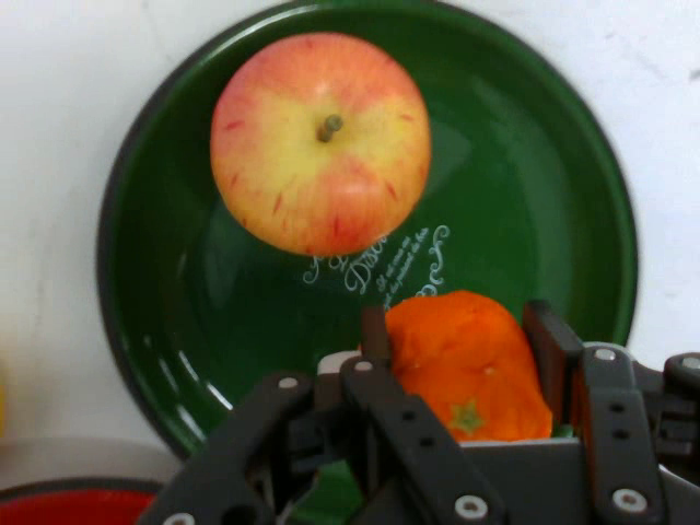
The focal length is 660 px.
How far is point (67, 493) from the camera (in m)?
0.250
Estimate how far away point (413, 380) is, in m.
0.173
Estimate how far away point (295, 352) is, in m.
0.294
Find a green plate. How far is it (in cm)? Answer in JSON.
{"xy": [521, 218], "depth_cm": 30.4}
